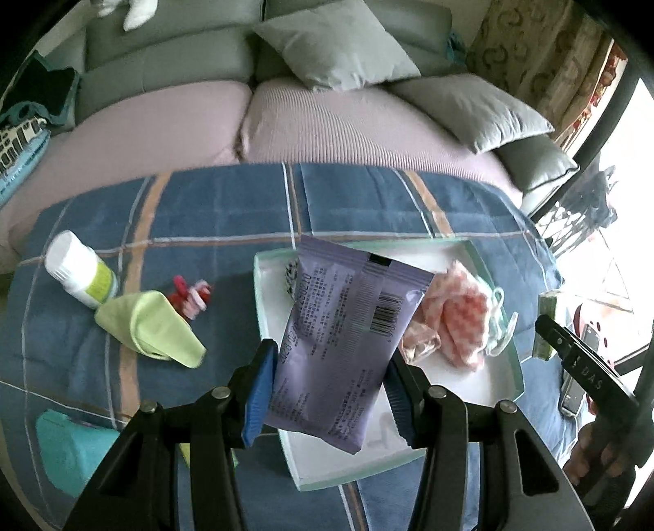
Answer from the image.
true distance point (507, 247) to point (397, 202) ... 0.221 m
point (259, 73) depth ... 0.624 m
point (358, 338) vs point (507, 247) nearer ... point (358, 338)
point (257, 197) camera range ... 0.320 m
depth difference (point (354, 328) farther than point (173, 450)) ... 0.046 m
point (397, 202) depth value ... 0.360 m
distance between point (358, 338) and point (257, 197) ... 0.279 m
